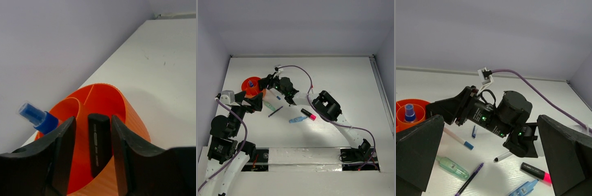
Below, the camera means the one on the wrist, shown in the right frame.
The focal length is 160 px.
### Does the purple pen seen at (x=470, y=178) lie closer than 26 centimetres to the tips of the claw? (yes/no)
no

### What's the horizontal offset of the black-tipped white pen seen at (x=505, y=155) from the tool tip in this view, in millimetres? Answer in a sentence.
Measured left/right from the fingertips, the black-tipped white pen seen at (x=505, y=155) sits 35 millimetres right.

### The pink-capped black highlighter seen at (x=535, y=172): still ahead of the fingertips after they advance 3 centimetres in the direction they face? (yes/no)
yes

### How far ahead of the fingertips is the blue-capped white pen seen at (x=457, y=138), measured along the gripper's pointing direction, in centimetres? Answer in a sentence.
The approach depth from the fingertips to the blue-capped white pen seen at (x=457, y=138) is about 13.7 centimetres.

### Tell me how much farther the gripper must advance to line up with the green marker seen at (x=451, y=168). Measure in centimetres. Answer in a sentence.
The forward offset of the green marker seen at (x=451, y=168) from the gripper's fingertips along the tool axis is 4.3 centimetres.

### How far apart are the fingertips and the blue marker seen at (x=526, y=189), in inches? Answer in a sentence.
The separation between the fingertips and the blue marker seen at (x=526, y=189) measures 14.8 inches.

